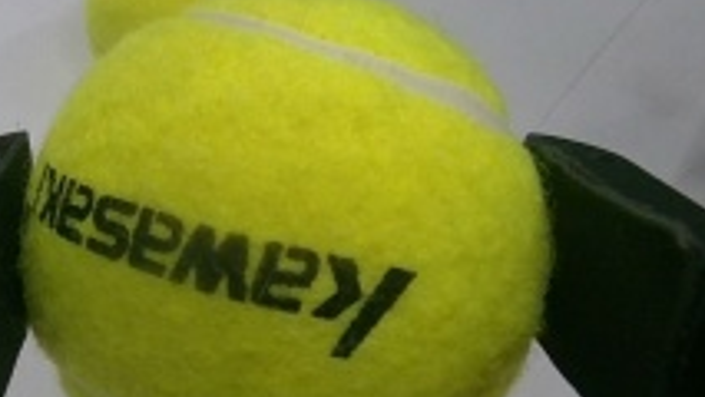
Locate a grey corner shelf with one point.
This image doesn't seem to have a grey corner shelf in it.
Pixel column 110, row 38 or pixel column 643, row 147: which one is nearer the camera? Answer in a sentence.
Pixel column 110, row 38 is closest.
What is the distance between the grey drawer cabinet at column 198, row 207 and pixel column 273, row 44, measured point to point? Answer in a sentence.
I don't see a grey drawer cabinet.
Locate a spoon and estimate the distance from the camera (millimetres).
This photo doesn't show any spoon.
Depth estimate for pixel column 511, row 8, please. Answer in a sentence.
It's roughly 396 millimetres from the lens.
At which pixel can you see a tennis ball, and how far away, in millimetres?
column 279, row 246, 79 millimetres
